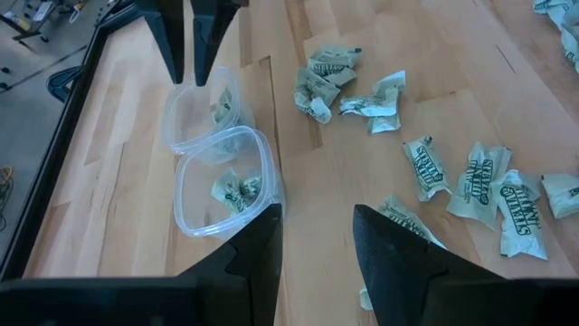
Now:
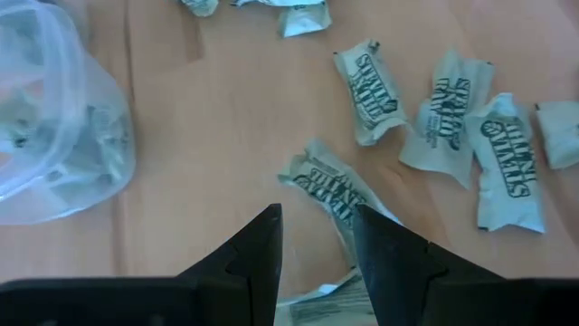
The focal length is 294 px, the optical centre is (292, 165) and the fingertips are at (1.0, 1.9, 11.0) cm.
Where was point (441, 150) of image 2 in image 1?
[473, 205]
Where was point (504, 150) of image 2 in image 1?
[514, 205]
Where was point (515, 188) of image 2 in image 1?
[521, 229]
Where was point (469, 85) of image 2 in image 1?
[492, 164]
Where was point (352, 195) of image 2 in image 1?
[414, 230]
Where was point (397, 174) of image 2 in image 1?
[446, 219]
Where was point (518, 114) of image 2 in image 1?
[524, 183]
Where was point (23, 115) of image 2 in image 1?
[230, 181]
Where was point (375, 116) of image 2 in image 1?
[429, 183]
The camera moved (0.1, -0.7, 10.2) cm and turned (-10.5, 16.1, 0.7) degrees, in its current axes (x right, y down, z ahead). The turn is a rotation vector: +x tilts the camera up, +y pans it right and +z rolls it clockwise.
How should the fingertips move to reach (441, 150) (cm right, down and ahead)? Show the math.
Match in image 1: (473, 205)
Lens distortion: small
Without the rotation = (473, 205) rotated by (10.5, -16.1, -0.7) degrees = (373, 148)
Shift in x = 373 − 441 = -68 px
Pixels from centre = 373 − 292 = 81 px
Depth = (focal length × move right − pixels from centre × move ahead) ÷ shift = (294 × 0.1 − 81 × 10.2) ÷ (-68) = (29.4 − 826.2) ÷ (-68) = -796.8 ÷ (-68) = 11.7 cm
Right of the camera = (x − centre x) × depth ÷ focal length = (441 − 292) × 11.7 ÷ 294 = 5.9 cm
Down from the camera = (y − centre y) × depth ÷ focal length = (150 − 165) × 11.7 ÷ 294 = -0.6 cm
From the fingertips = (right, down, depth) − fingertips = (5.9, -0.6, 11.7) − (1.0, 1.9, 11.0) = (4.9, -2.5, 0.7) cm
Would closing now pinch that exact spot? no
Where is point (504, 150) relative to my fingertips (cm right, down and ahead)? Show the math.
Match in image 1: (514, 205)
Lens distortion: small
Without the rotation = (514, 205) rotated by (10.5, -16.1, -0.7) degrees = (404, 147)
Shift in x = 404 − 504 = -100 px
Pixels from centre = 404 − 292 = 112 px
Depth = (focal length × move right − pixels from centre × move ahead) ÷ shift = (294 × 0.1 − 112 × 10.2) ÷ (-100) = (29.4 − 1142.4) ÷ (-100) = -1113 ÷ (-100) = 11.1 cm
Right of the camera = (x − centre x) × depth ÷ focal length = (504 − 292) × 11.1 ÷ 294 = 8.0 cm
Down from the camera = (y − centre y) × depth ÷ focal length = (150 − 165) × 11.1 ÷ 294 = -0.6 cm
From the fingertips = (right, down, depth) − fingertips = (8.0, -0.6, 11.1) − (1.0, 1.9, 11.0) = (7.0, -2.5, 0.1) cm
Would closing now pinch that exact spot? no
